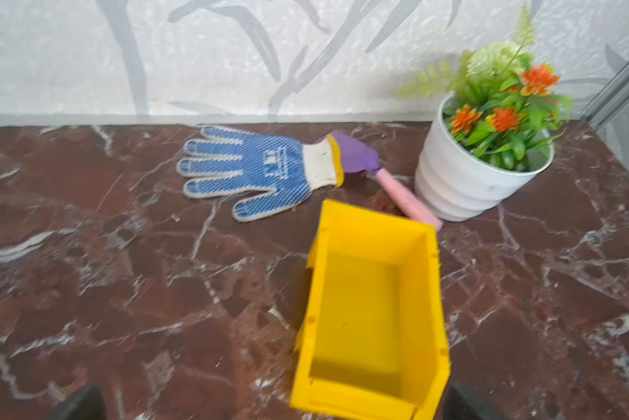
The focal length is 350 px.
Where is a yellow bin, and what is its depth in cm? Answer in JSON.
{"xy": [370, 340], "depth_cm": 37.6}
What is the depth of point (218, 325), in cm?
36.9
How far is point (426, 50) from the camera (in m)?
0.54
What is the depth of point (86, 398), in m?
0.09
